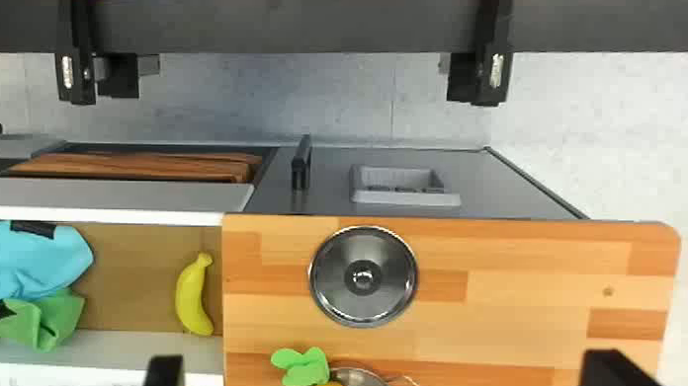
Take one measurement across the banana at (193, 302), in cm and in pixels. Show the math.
Actual size ≈ 8.1 cm
Opposite edges: (193, 260), (194, 334)
Size in pixels = √((194 − 193)² + (334 − 260)²) = 74 px
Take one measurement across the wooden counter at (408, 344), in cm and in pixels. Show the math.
Actual size ≈ 39.3 cm
Opposite edges: (223, 341), (662, 349)
Size in pixels = √((662 − 223)² + (349 − 341)²) = 439 px
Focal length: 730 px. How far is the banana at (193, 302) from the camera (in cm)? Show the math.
Depth = focal length × actual size / size in pixels = 730 × 8.1 / 74 = 79.9 cm
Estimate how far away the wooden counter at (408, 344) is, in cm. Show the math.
Depth = focal length × actual size / size in pixels = 730 × 39.3 / 439 = 65.4 cm
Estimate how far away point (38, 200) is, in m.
0.712
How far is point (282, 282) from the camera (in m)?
0.665
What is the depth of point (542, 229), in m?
0.618
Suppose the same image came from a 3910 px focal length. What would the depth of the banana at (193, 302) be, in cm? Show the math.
Depth = focal length × actual size / size in pixels = 3910 × 8.1 / 74 = 428.0 cm
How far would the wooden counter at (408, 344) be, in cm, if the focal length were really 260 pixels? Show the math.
Depth = focal length × actual size / size in pixels = 260 × 39.3 / 439 = 23.3 cm
